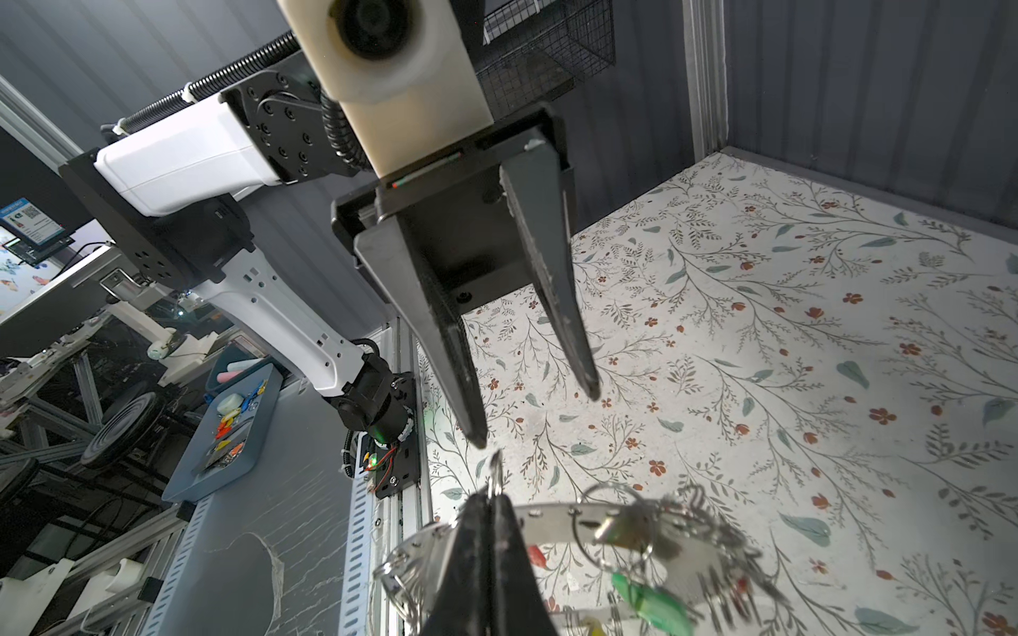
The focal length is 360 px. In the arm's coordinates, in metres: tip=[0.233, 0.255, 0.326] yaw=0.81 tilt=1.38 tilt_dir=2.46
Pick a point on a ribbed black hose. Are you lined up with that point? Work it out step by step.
Ribbed black hose: pixel (344, 142)
Where the gripper would land if lowered vertically: below the image
Offset right in the image ≈ -0.058 m
Offset up in the image ≈ 0.175 m
Image right, in the arm's axes = (cos(yaw), sin(yaw)) = (cos(0.81), sin(0.81)) = (0.689, 0.724)
Image up, in the arm's axes = (-sin(yaw), cos(yaw)) = (-0.724, 0.689)
Move = offset right × image right + offset up × image up = -0.058 × (0.689, 0.724) + 0.175 × (-0.724, 0.689) = (-0.167, 0.079) m
New position = tip + move = (0.233, 0.255) + (-0.167, 0.079) = (0.066, 0.334) m
Distance to move = √((-0.167)² + 0.079²) = 0.185 m
Lined up (within 0.02 m)? 0.185 ≥ 0.02, so no
